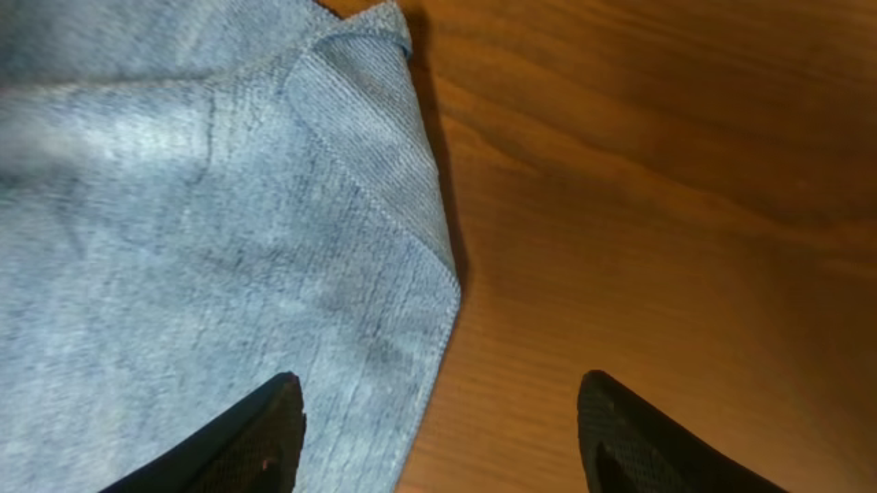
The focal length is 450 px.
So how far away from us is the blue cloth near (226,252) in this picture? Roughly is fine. 19 cm
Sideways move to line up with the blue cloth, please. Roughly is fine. left 9 cm
